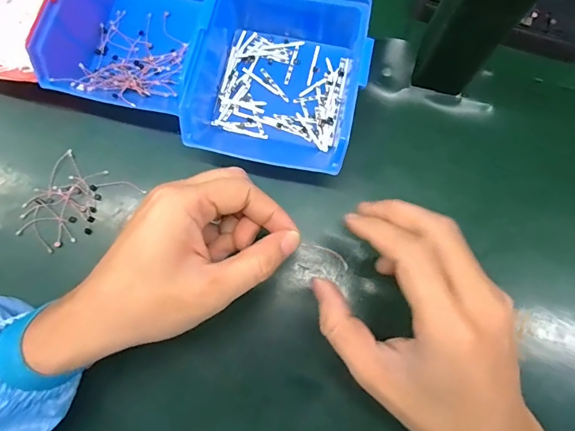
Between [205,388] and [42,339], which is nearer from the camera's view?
[42,339]

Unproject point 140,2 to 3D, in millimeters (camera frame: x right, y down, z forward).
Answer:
(-136, -198, 361)

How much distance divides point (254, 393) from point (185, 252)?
15.1 cm

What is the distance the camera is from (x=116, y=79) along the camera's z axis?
33.8 centimetres

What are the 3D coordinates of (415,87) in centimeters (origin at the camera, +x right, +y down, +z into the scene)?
(11.2, -11.2, 34.8)

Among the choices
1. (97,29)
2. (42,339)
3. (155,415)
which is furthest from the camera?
(97,29)

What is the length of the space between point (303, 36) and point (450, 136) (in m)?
0.157

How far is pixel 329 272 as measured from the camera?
323mm

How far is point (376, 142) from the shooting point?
345mm

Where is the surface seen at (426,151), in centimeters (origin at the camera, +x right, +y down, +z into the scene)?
(11.8, -5.5, 34.2)

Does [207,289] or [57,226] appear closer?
[207,289]

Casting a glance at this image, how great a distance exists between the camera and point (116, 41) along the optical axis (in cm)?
35.5

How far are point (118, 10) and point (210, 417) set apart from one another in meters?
0.356

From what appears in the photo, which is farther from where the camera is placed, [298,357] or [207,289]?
[298,357]

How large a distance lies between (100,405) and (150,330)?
137 mm

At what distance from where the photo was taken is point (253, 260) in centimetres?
22.9

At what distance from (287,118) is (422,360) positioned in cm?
21.5

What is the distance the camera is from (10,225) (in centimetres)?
33.3

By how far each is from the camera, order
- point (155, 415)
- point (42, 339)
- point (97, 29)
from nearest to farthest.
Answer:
point (42, 339) < point (155, 415) < point (97, 29)

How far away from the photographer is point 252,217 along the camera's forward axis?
247mm

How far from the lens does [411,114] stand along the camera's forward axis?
13.62 inches

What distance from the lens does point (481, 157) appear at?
0.343 meters

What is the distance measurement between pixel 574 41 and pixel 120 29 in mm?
409
